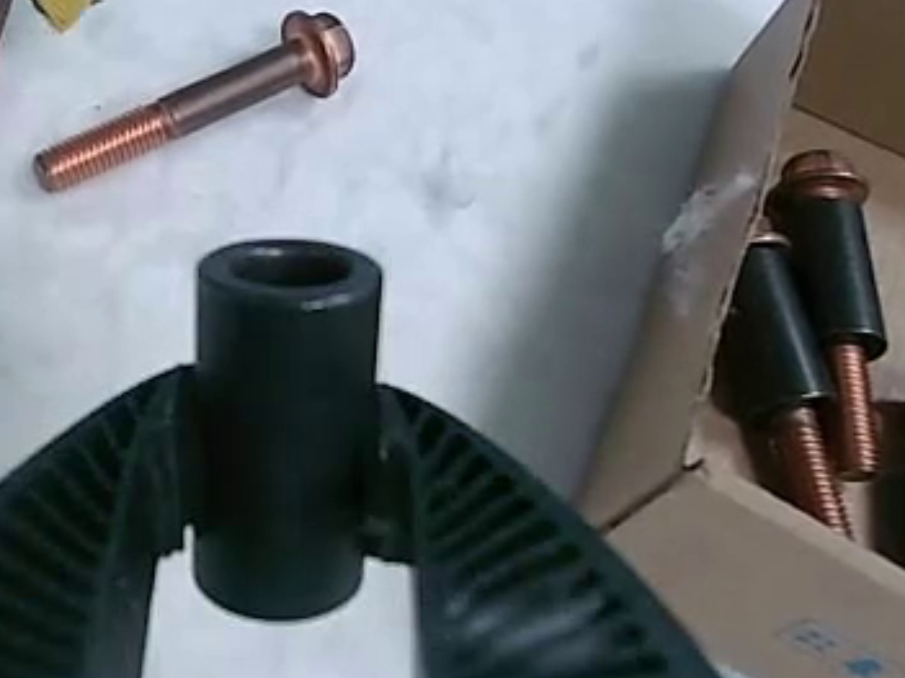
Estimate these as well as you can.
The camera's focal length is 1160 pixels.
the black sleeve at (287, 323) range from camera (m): 0.120
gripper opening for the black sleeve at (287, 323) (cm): 2.0
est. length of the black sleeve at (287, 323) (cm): 4.3
